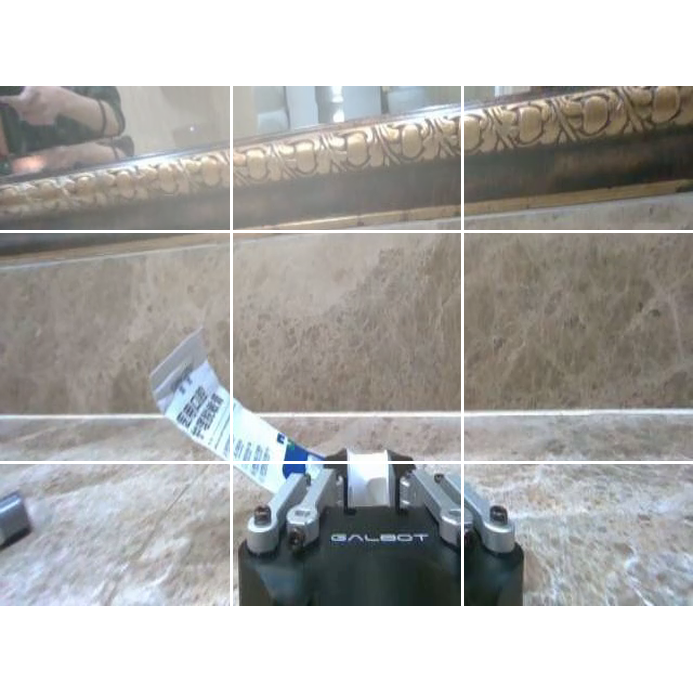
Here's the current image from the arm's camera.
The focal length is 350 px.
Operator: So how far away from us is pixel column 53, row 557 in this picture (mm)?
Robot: 218 mm.
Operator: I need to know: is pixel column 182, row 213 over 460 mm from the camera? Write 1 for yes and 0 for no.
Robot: 0
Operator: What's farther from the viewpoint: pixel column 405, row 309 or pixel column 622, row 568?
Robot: Pixel column 405, row 309.
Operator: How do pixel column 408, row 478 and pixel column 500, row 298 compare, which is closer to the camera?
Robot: Pixel column 408, row 478.
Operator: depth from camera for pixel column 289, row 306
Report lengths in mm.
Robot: 306 mm.
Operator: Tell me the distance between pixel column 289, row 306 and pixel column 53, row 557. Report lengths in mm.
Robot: 202 mm.
